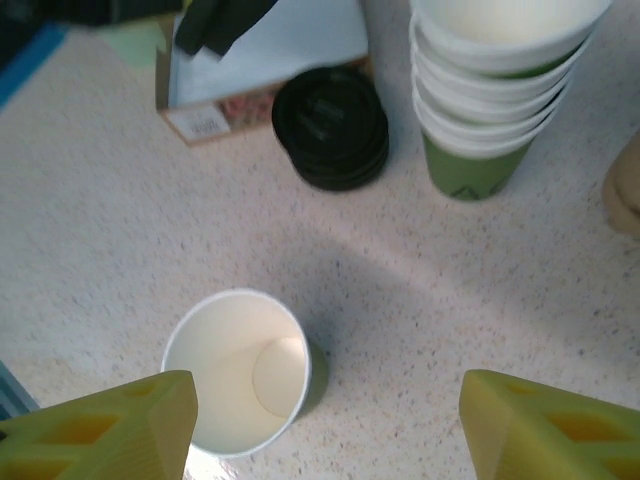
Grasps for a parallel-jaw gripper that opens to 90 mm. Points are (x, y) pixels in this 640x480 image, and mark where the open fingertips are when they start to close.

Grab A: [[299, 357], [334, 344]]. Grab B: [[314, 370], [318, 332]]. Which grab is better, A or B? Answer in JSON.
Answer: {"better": "A", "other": "too_narrow"}

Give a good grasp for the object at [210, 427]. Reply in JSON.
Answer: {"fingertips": [[188, 378], [318, 327]]}

